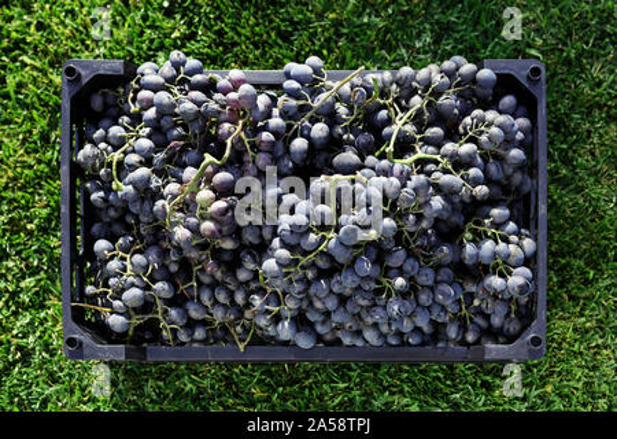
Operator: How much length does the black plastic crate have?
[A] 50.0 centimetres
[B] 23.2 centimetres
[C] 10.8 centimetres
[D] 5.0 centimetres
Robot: [A]
